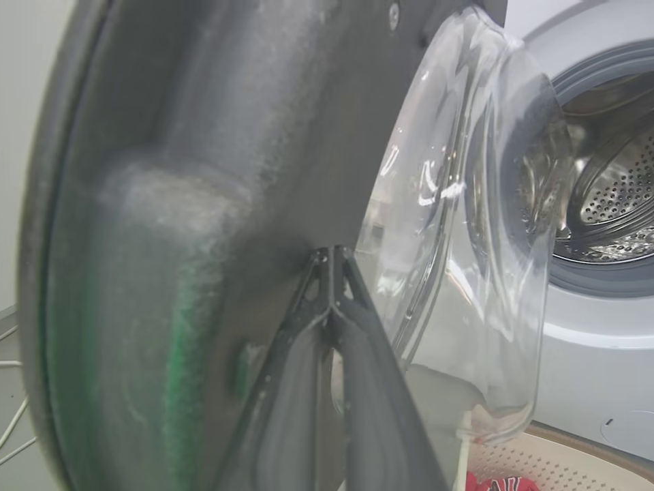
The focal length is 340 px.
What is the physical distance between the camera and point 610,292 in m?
0.48

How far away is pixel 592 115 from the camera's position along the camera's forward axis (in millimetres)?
678

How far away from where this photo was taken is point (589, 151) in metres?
0.71

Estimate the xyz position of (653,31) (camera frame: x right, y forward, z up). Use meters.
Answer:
(0.370, 0.334, 0.243)

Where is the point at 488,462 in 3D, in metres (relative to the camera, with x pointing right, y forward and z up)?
(0.250, 0.505, -0.336)

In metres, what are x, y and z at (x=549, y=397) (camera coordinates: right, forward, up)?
(0.403, 0.585, -0.277)

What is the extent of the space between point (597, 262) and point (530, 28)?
0.36 meters

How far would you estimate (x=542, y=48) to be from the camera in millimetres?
387

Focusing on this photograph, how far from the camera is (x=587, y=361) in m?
0.52

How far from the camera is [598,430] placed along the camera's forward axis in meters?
0.57

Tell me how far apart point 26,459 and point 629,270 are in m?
1.15

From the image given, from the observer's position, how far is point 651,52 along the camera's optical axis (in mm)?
344

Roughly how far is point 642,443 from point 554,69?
25.90 inches

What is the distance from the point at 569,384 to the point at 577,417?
85 millimetres

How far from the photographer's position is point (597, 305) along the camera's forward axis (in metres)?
0.49

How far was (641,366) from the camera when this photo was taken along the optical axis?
48.8 cm
